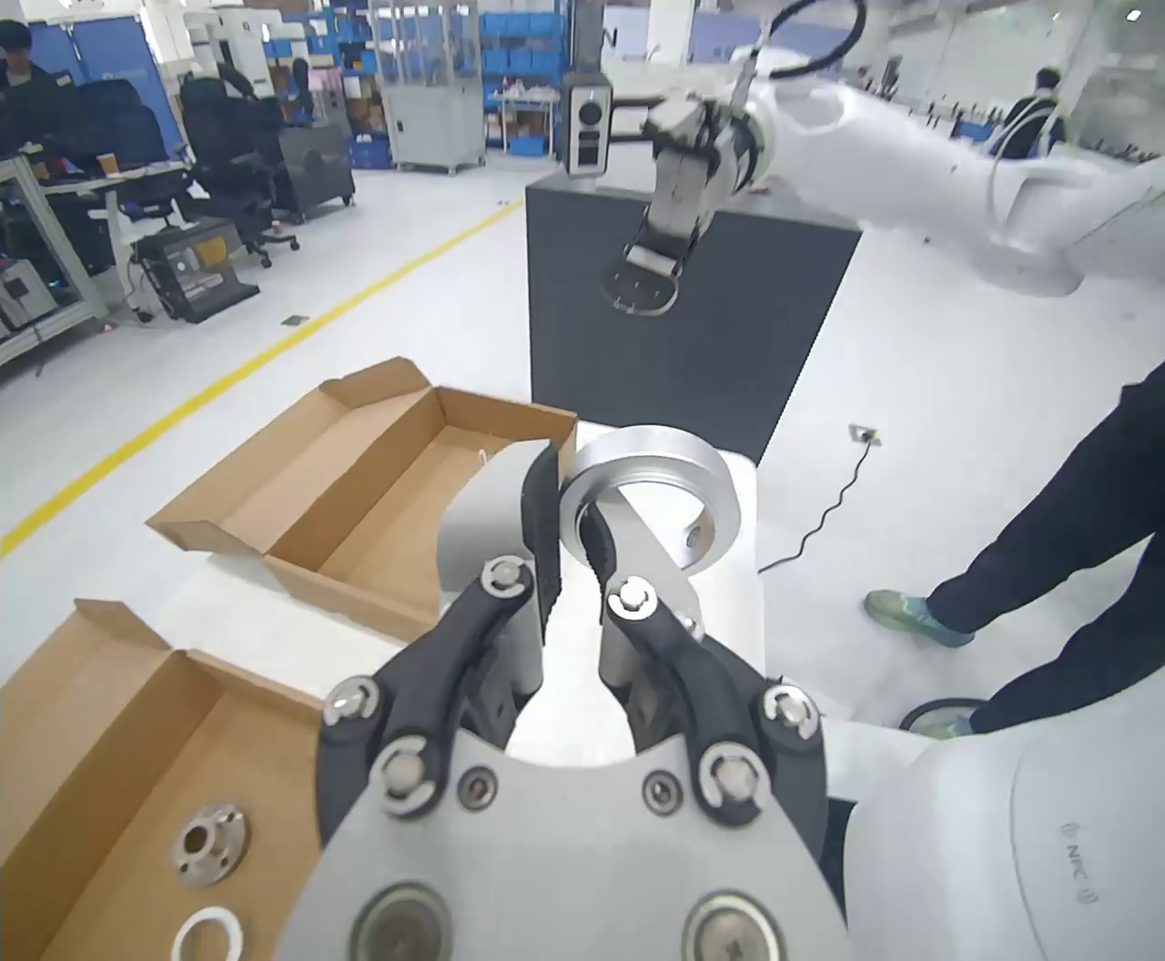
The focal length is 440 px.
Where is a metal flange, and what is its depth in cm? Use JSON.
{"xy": [209, 843], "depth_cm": 28.3}
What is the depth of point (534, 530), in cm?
11.1
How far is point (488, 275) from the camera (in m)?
2.99
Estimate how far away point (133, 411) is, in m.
1.79
